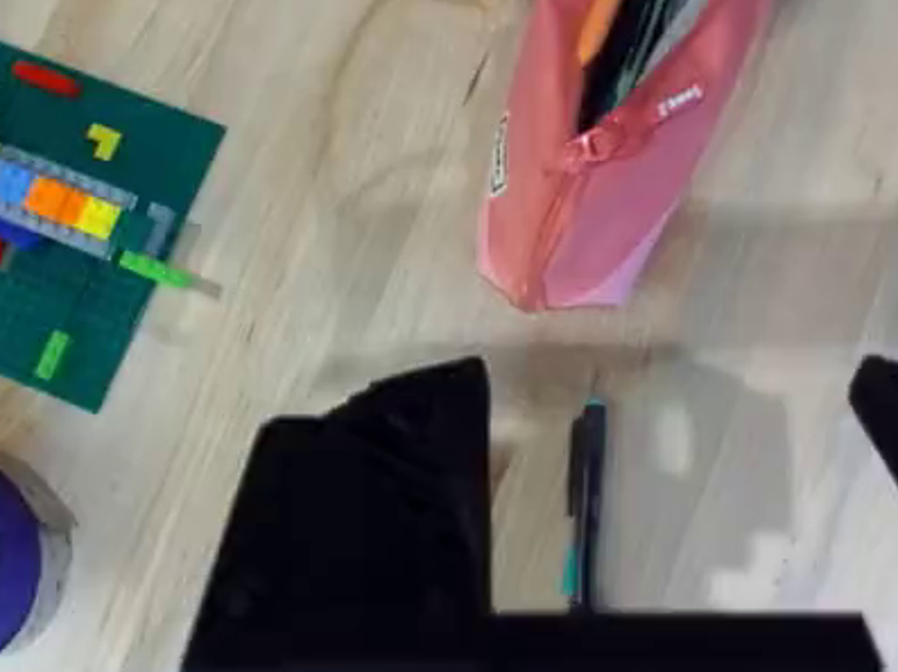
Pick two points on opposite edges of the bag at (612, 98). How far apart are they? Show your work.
Physical size ≈ 8.6 cm
Opposite edges: (517, 73), (716, 125)
Size in the image = √((716 - 517)² + (125 - 73)²) = 206 px
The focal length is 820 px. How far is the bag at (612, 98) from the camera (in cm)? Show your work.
Depth = focal length × physical size / size in the image = 820 × 8.6 / 206 = 34.2 cm
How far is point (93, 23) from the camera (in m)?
0.45
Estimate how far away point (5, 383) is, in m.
0.42
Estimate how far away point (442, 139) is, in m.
0.43
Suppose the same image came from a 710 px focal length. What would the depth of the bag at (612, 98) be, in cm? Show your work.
Depth = focal length × physical size / size in the image = 710 × 8.6 / 206 = 29.6 cm
